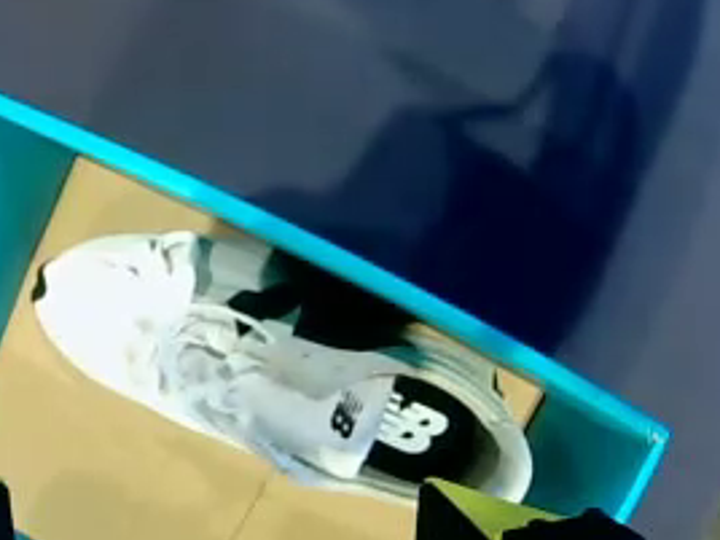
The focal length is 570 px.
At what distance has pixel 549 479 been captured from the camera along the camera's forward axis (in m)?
0.322

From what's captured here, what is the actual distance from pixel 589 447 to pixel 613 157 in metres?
0.207

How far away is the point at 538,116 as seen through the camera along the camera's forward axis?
37.8cm

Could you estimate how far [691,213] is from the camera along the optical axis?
39.5 centimetres

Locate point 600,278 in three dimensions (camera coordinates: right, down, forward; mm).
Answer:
(176, 5, 385)

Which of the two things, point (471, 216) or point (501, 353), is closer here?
point (501, 353)

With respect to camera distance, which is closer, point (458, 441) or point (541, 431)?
point (458, 441)

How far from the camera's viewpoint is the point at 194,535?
35.2 cm

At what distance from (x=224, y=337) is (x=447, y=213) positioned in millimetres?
175

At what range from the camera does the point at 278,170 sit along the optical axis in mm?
359

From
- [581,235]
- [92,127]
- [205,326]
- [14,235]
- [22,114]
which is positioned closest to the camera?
[22,114]

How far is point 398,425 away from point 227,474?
0.124 metres

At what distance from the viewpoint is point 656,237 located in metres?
0.391

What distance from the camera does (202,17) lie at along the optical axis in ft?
1.155

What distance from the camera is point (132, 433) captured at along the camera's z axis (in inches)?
13.64

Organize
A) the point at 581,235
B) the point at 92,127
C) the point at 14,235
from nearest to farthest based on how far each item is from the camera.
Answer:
the point at 14,235 < the point at 92,127 < the point at 581,235

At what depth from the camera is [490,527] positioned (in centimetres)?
9.0

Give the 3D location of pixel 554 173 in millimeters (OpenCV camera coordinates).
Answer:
(139, -66, 380)

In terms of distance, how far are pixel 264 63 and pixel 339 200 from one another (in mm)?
104

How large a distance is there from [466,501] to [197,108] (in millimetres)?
318

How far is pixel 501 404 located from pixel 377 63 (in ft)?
0.750

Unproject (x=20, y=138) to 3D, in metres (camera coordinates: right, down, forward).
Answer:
(-0.177, -0.072, 0.257)

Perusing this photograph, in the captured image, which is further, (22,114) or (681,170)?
(681,170)
